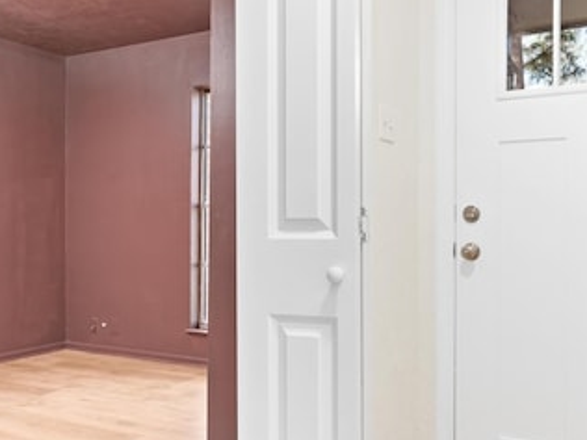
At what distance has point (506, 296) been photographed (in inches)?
79.3

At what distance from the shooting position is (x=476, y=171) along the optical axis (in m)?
2.08

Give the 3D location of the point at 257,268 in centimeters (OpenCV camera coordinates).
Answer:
(-8, 11, 140)

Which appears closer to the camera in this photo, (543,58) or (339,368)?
(339,368)

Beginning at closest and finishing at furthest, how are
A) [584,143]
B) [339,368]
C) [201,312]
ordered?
1. [339,368]
2. [584,143]
3. [201,312]

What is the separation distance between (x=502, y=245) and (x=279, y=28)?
114cm

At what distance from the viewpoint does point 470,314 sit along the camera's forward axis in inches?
82.0

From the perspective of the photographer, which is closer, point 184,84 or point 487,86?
point 487,86

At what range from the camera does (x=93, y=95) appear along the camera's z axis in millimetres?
5304

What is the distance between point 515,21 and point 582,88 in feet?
1.18

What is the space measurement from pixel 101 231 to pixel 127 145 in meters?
0.76

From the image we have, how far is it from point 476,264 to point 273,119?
1.06m

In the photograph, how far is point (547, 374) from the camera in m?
1.93

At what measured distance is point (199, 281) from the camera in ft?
15.9

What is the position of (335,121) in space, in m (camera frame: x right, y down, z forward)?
(0.10, -0.22, 1.32)

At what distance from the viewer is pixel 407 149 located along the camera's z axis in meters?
2.07

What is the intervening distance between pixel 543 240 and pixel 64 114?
15.1 ft

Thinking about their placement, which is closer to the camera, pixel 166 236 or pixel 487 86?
pixel 487 86

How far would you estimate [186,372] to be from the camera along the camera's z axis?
4.47 metres

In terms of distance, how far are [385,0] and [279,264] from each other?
40.8 inches

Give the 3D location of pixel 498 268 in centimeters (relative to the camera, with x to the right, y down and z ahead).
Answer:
(74, 17, 203)

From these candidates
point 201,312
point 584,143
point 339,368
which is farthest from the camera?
point 201,312

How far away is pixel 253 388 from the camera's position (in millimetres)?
1397
